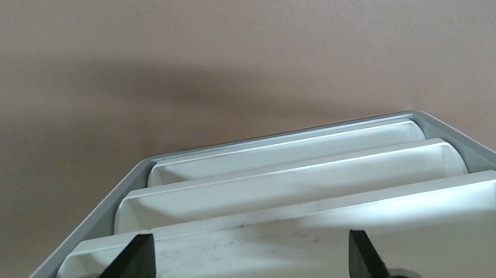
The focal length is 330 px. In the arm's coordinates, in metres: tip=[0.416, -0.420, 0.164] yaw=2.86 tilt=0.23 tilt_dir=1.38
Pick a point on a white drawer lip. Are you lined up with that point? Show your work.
White drawer lip: at (280, 216)
Where the gripper would land: (254, 215)
Offset right in the picture ≈ 0.015 m
Offset up in the picture ≈ -0.001 m
Picture right, in the arm's axes = (cos(yaw), sin(yaw)) = (cos(2.86), sin(2.86)) = (-0.961, 0.278)
Picture up, in the arm's axes = (-sin(yaw), cos(yaw)) = (-0.278, -0.961)
Move = offset right * picture right + offset up * picture up = 0.015 * (-0.961, 0.278) + (-0.001) * (-0.278, -0.961) = (-0.014, 0.005) m
New position = tip + move = (0.416, -0.420) + (-0.014, 0.005) = (0.402, -0.415) m
Distance to move = sqrt((-0.014)^2 + 0.005^2) = 0.015 m
Lined up (within 0.02 m)? 0.015 < 0.02, so yes
